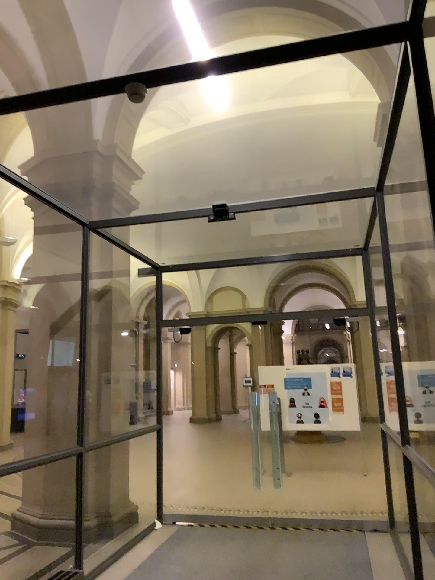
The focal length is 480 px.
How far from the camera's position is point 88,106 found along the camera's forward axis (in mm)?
2770

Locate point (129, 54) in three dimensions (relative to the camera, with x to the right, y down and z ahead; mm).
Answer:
(-427, -1120, 2354)

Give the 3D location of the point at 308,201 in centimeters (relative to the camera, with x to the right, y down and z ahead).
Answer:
(81, -73, 427)

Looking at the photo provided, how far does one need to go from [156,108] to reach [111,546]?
417 centimetres

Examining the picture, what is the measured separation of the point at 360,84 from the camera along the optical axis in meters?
2.73

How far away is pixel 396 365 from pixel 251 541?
8.11 feet

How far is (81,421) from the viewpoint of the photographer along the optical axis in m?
4.35

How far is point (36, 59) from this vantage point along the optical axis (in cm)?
237

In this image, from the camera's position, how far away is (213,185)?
4008 mm

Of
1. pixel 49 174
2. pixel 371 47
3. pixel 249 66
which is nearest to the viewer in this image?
pixel 371 47

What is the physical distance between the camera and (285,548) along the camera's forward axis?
4.70m

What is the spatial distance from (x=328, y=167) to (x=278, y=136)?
665 mm

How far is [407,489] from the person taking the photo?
3.57m

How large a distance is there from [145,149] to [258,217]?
167 centimetres

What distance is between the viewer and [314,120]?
3.04 metres

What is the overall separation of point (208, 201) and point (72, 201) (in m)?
1.20

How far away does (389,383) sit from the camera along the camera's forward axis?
3777mm

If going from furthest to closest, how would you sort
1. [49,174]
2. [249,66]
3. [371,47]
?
[49,174], [249,66], [371,47]

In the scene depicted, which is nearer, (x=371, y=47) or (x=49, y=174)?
(x=371, y=47)

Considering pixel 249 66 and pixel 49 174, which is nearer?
pixel 249 66

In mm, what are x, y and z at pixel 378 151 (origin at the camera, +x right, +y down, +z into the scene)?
(1154, -941, 3439)

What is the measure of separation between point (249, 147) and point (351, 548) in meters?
3.82
